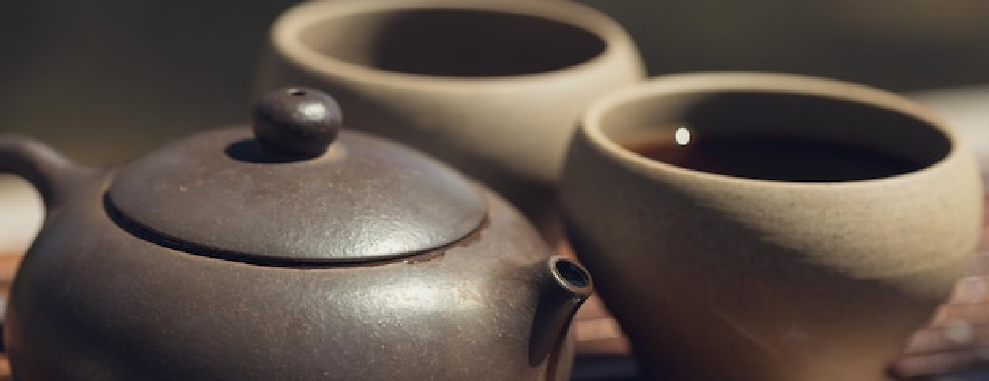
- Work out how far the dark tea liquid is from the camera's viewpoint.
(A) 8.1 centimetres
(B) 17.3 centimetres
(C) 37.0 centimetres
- C
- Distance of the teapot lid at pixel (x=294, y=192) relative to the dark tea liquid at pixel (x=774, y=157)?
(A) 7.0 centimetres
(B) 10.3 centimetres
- B
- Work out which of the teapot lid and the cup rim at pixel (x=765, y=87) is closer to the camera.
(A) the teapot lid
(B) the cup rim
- A
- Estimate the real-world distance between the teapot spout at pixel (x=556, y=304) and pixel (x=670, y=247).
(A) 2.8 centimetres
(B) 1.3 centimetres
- A
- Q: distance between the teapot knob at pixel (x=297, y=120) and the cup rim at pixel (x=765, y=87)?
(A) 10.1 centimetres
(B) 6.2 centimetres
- A
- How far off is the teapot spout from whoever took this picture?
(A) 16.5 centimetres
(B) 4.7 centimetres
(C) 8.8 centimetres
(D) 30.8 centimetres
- D
